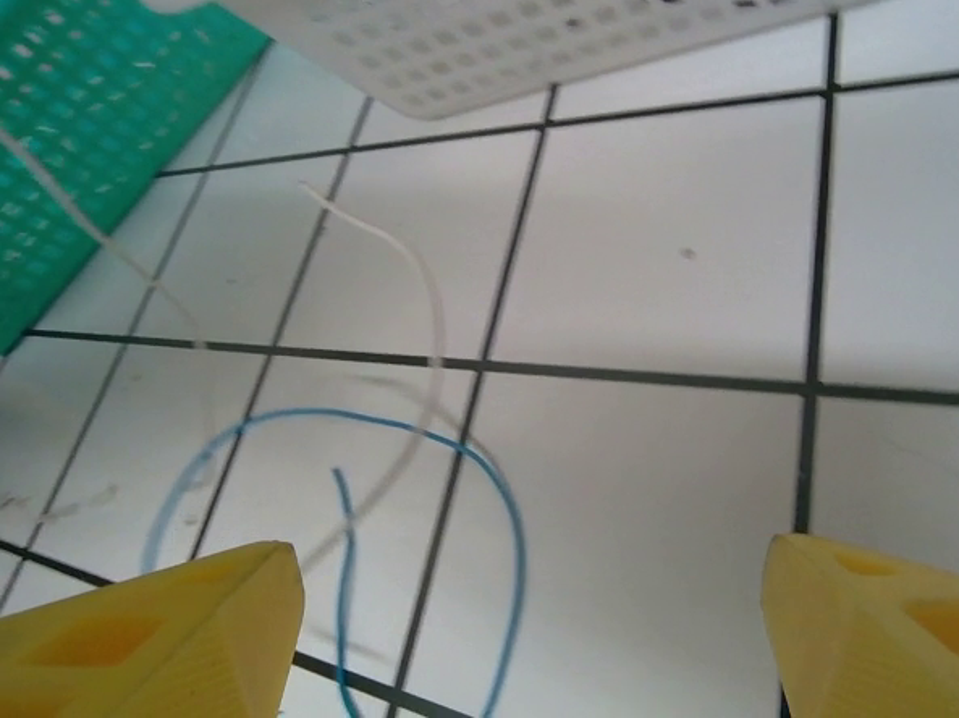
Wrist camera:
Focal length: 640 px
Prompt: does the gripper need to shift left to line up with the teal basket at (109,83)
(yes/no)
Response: yes

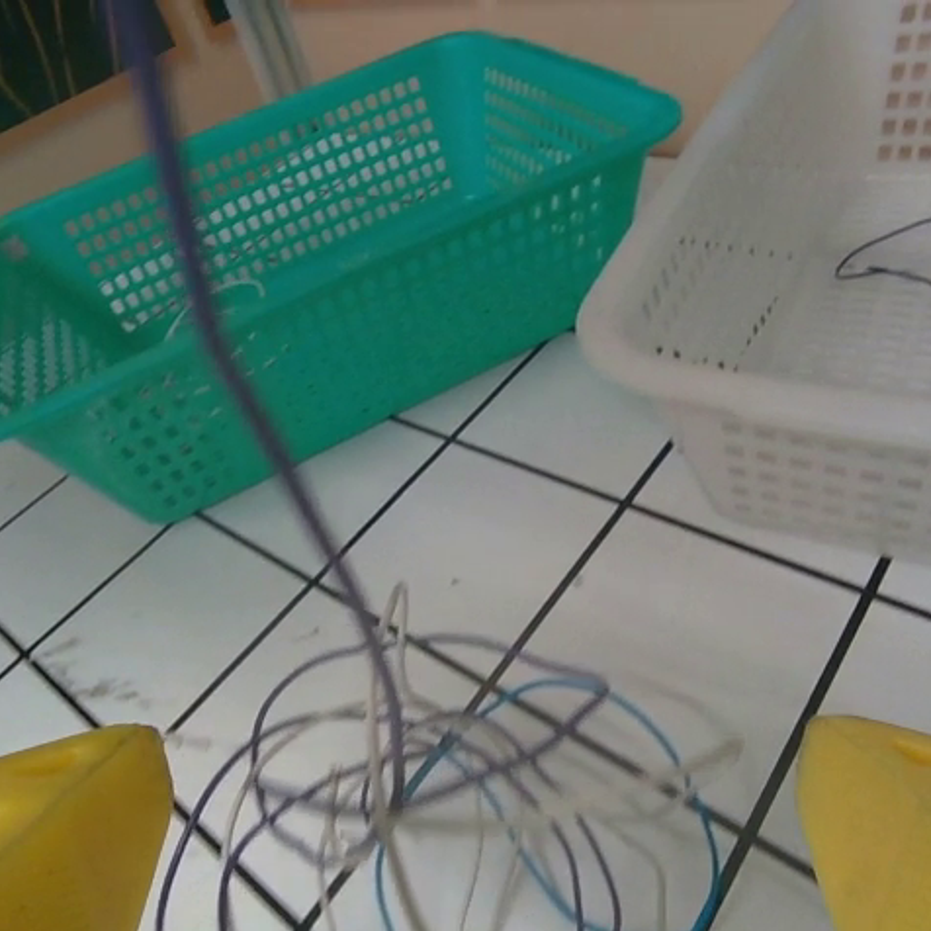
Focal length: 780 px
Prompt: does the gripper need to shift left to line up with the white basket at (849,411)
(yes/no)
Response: no

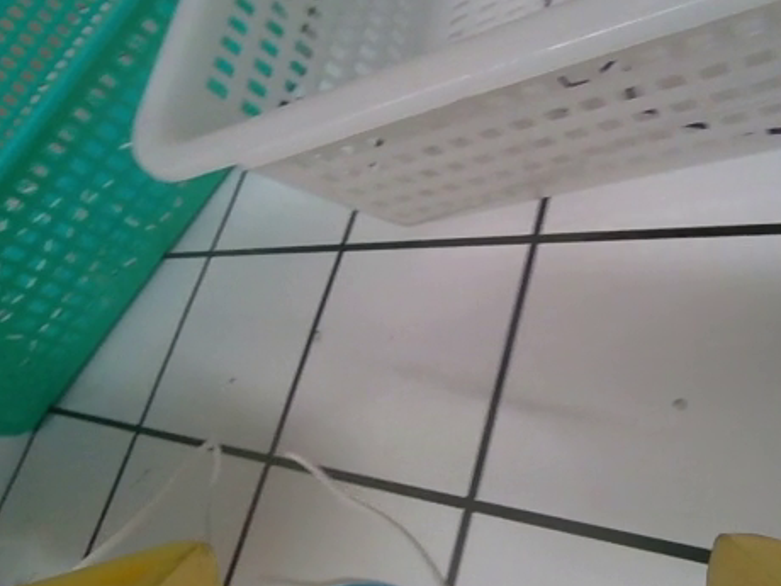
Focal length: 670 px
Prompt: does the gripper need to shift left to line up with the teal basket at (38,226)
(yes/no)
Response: yes

